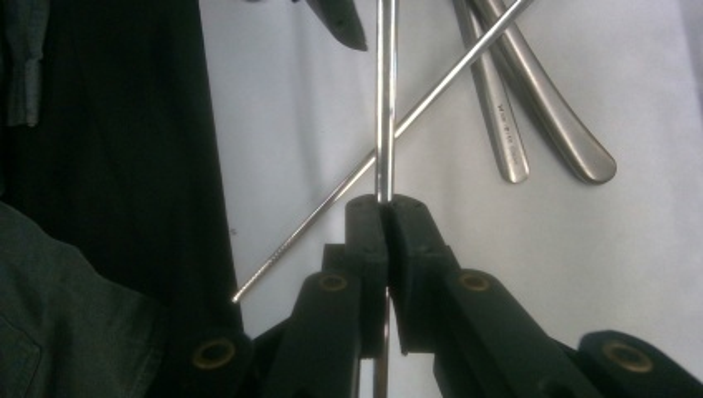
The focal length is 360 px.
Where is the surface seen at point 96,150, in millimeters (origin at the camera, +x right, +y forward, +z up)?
(-157, 221, 30)

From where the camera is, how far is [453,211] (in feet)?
0.56

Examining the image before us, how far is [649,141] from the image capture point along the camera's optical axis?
179 millimetres

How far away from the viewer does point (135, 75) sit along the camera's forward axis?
8.87 inches

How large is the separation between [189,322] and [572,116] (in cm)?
23.8

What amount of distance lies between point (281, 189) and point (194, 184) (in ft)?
0.26

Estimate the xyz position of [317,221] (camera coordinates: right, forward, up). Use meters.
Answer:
(-0.016, 0.168, -0.010)

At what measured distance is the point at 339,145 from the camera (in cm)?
17.1

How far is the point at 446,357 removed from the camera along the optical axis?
68mm

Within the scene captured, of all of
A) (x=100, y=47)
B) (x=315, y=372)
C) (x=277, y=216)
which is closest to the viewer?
(x=315, y=372)

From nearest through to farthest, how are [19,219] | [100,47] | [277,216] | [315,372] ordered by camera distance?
[315,372] < [277,216] < [19,219] < [100,47]

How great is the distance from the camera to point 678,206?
0.18 meters

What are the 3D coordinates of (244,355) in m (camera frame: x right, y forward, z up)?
(-0.016, 0.053, -0.023)

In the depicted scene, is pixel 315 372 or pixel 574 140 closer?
pixel 315 372

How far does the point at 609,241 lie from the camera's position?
17.6cm

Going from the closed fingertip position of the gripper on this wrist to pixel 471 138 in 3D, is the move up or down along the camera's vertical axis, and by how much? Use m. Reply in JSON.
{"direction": "up", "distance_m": 0.036}

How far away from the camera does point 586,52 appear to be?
18.0cm

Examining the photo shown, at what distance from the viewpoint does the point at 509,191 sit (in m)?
0.17

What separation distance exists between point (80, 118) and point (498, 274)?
25.7cm

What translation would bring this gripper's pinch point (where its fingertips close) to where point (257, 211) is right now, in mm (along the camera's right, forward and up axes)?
(-52, 55, 1)

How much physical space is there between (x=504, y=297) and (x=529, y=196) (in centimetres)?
12.8

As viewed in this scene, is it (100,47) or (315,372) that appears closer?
(315,372)

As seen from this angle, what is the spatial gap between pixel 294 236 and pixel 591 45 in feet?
0.57

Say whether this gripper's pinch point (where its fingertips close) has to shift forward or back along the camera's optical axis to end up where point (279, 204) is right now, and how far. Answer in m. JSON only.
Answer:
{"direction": "forward", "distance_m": 0.055}

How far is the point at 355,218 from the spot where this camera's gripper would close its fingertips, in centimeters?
2.8

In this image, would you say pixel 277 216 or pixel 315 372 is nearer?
pixel 315 372

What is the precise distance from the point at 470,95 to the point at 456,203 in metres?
0.05
